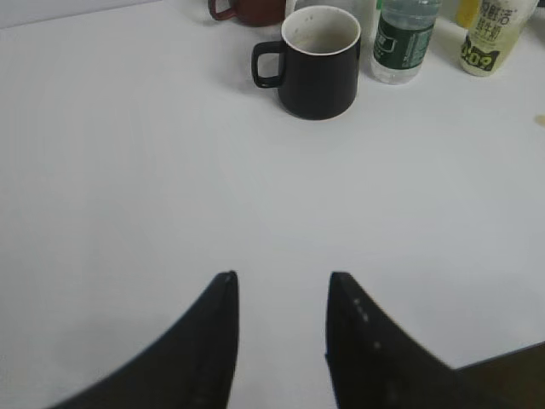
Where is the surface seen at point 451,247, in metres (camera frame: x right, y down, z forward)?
(0.158, 0.051, 0.372)

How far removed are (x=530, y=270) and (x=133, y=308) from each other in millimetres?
335

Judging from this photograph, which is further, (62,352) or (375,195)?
(375,195)

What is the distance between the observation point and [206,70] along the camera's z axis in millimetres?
524

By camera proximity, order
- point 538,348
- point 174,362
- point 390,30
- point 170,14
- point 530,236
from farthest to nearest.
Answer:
point 170,14 > point 390,30 > point 530,236 > point 538,348 > point 174,362

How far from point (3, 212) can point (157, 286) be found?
7.12 inches

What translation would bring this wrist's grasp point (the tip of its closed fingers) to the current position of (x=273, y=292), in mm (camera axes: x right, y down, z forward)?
(-2, 51, 234)

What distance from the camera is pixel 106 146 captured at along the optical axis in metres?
0.457

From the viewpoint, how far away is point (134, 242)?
387 millimetres

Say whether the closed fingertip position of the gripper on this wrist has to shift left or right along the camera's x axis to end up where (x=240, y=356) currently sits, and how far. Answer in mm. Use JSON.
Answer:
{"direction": "left", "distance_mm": 27}

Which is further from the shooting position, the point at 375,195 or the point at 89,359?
the point at 375,195

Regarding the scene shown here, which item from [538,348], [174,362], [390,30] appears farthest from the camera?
[390,30]

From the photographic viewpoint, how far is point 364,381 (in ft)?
0.260

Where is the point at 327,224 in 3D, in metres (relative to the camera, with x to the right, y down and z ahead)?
(0.051, 0.032, 0.390)

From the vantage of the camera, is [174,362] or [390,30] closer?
[174,362]

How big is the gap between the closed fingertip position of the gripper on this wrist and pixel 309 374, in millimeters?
224

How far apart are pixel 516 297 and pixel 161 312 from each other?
0.291m

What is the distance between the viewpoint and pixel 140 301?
35.5 centimetres

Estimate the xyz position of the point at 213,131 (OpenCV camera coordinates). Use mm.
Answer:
(-65, -65, 463)

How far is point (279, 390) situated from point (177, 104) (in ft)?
1.073

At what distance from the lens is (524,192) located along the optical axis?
15.88 inches

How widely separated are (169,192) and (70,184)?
4.08 inches

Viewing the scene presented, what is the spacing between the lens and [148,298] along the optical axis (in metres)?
0.356

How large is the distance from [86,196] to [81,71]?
20.0 centimetres

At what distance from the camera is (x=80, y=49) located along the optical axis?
556mm

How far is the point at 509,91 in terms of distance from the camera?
482mm

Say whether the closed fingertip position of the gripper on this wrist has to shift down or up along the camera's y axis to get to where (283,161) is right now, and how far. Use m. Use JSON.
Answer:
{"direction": "up", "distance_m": 0.065}
